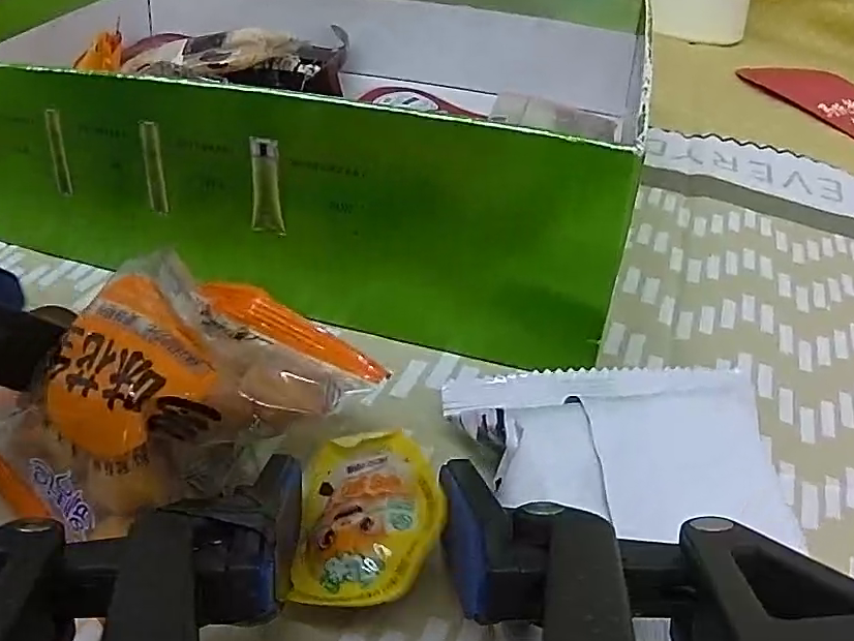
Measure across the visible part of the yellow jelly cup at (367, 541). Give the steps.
Actual span ≈ 3.3 cm
Edges: (359, 608), (381, 430)
Apparent span = √((381 − 359)² + (608 − 430)²) = 179 px
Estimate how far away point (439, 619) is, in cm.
13.9
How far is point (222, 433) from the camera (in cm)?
12.9
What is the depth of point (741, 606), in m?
0.067
